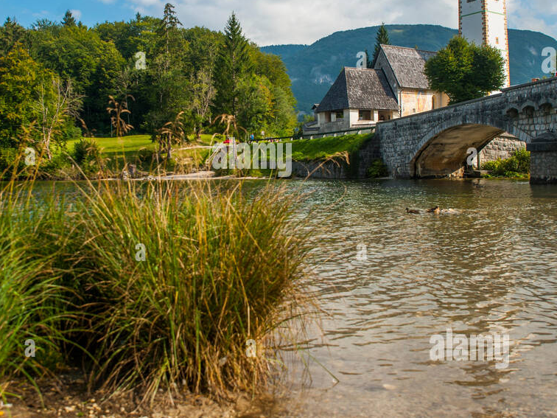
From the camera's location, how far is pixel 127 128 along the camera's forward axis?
16.6ft

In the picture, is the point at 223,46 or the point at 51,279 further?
the point at 223,46

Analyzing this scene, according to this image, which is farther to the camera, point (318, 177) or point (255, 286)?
point (318, 177)

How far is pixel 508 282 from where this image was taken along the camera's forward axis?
8775 mm

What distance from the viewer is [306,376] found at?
199 inches

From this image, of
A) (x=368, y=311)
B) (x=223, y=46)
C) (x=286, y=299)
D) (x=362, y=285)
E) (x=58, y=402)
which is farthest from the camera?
(x=223, y=46)

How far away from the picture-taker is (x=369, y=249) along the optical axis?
38.3 ft

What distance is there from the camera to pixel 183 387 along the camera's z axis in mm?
4331

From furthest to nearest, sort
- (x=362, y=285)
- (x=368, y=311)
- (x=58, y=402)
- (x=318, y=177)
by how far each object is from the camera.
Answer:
(x=318, y=177)
(x=362, y=285)
(x=368, y=311)
(x=58, y=402)

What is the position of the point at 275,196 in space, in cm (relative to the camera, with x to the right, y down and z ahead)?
(-3, -11, 504)

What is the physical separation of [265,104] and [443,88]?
18091 mm

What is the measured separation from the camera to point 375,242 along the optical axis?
12.5 metres

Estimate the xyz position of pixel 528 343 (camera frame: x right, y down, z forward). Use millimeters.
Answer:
(2549, 1373, 5958)

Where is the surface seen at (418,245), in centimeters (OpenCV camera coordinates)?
(296, 77, 1216)

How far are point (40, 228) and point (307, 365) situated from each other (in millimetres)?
2693

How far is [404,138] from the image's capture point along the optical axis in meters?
40.8

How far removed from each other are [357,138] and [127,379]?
42.6 m

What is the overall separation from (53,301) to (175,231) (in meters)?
1.11

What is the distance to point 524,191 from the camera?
26519mm

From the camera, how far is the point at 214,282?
14.0 feet

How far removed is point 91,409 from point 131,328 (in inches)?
24.4

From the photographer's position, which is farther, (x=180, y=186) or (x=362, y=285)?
(x=362, y=285)

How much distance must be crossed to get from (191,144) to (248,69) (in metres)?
59.7
